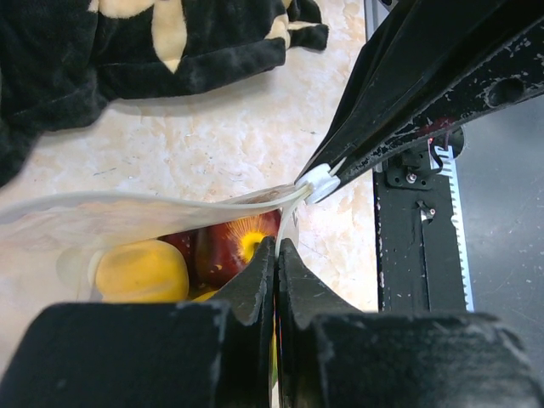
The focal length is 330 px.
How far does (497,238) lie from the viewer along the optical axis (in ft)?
1.512

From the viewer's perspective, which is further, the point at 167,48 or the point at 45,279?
the point at 167,48

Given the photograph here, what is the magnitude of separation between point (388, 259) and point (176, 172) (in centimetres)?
28.3

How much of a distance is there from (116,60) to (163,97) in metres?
0.069

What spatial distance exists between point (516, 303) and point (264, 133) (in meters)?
0.403

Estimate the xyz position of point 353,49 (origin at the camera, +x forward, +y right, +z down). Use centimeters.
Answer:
(50.7, 11.8, -23.8)

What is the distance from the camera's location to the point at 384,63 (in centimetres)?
10.8

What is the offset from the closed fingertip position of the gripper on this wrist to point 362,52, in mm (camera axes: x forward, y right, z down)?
(1, 38, -89)

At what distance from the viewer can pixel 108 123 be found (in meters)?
0.388

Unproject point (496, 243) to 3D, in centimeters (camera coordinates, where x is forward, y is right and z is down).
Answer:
(45.8, 30.7, 5.4)

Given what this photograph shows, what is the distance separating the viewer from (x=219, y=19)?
0.362 meters

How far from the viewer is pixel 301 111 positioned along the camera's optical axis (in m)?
0.453

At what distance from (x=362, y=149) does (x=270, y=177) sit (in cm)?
29.3

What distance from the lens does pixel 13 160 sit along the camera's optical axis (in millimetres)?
329

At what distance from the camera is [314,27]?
47.0 centimetres

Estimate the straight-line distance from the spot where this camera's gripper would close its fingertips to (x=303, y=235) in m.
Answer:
0.257

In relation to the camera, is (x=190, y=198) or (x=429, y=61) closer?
(x=429, y=61)

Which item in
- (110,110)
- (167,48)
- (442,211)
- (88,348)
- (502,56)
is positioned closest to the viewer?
(88,348)

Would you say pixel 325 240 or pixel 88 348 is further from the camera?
pixel 325 240

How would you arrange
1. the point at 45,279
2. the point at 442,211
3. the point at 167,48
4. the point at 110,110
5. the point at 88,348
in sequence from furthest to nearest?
the point at 442,211 → the point at 110,110 → the point at 167,48 → the point at 45,279 → the point at 88,348

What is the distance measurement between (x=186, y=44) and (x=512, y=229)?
19.55 inches

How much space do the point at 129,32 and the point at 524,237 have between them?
56.7 cm

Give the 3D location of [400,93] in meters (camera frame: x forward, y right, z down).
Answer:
(0.111, 0.042, -0.037)

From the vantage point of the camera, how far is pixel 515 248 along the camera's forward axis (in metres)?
0.462

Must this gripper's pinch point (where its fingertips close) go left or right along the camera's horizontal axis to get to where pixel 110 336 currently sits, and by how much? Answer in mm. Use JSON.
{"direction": "left", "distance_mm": 17}

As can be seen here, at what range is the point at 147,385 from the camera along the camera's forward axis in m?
0.030

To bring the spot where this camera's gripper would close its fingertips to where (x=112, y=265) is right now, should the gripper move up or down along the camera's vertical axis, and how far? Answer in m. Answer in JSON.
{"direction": "down", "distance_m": 0.023}
